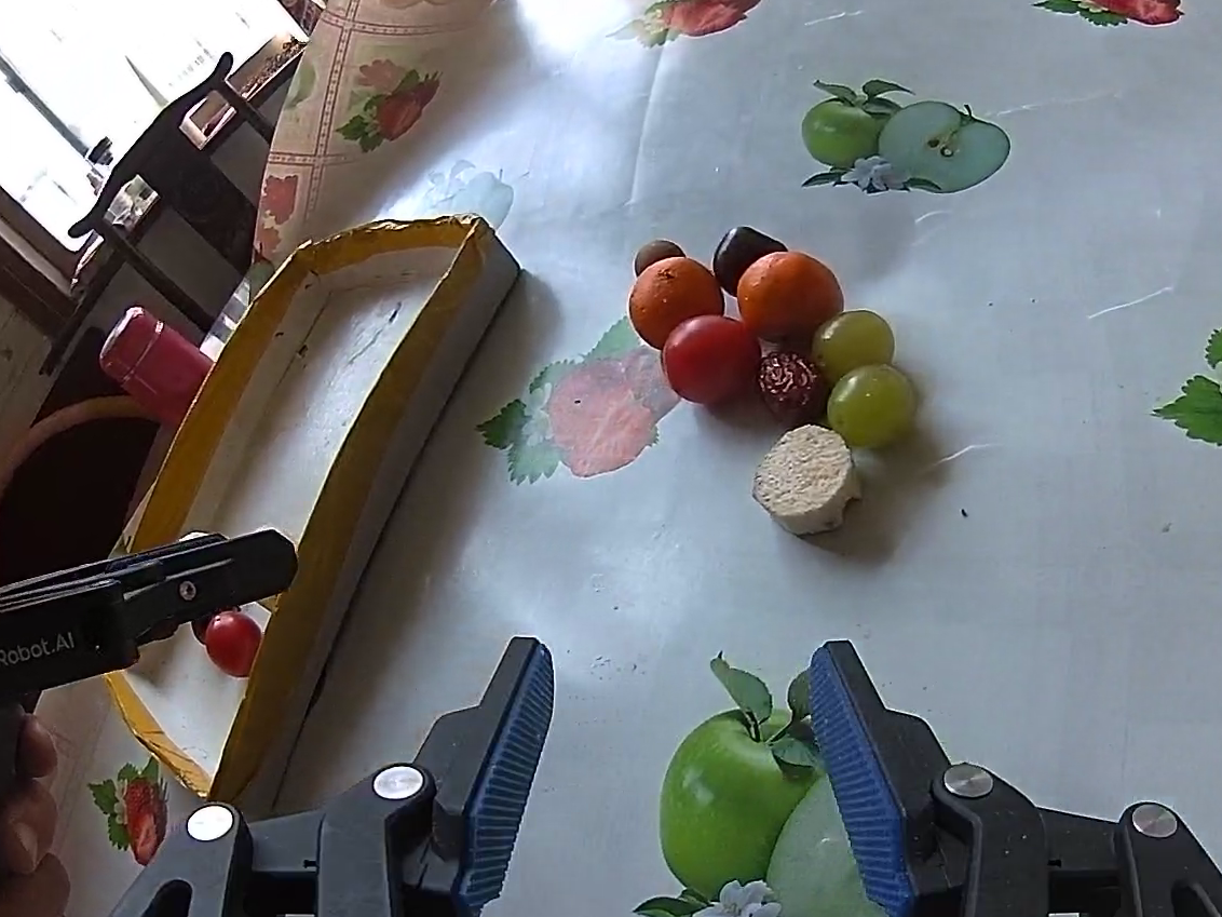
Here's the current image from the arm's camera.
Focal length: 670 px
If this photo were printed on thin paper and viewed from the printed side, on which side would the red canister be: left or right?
left
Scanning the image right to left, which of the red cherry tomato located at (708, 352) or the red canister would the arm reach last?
the red canister
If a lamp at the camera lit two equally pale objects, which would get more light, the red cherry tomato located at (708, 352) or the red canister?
the red cherry tomato
